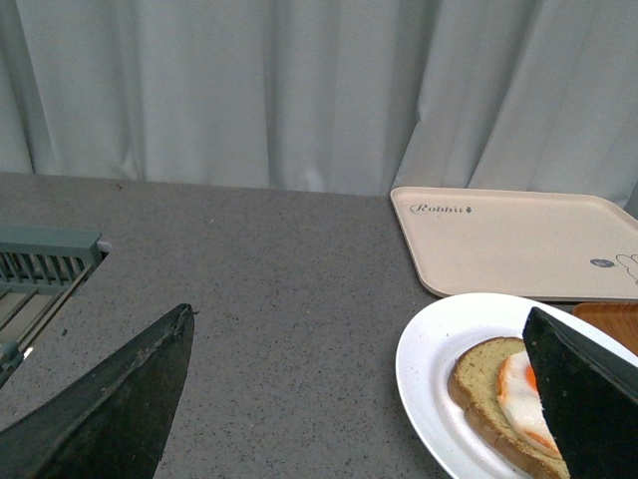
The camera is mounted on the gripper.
> Depth estimate for the surface at (x=27, y=413), please. (Unit: cm) Format: JSON
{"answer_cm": 31.6}
> Taking 80 centimetres as the threshold, is the surface at (x=68, y=85) beyond it from the camera? Format: JSON
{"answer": false}
> From the camera's point of view, which is nearer: the surface at (x=101, y=254) or the surface at (x=152, y=203)? Format: JSON
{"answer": "surface at (x=101, y=254)"}
> Please tell me the depth of the surface at (x=22, y=73) as seen from the camera. (Unit: cm) Format: JSON
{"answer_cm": 59.0}
> Taking 16 centimetres as the threshold, is the surface at (x=182, y=405) beyond it from the camera? Format: JSON
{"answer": true}
